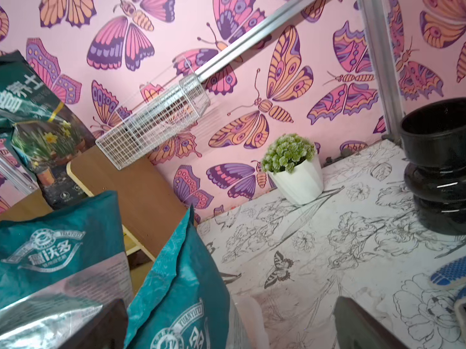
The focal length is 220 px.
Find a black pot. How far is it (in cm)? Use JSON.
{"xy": [443, 139], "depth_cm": 27.6}
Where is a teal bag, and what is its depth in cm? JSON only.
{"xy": [186, 343], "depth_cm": 16.1}
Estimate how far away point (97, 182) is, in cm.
47.3
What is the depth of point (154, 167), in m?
0.749
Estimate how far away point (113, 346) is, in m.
0.086
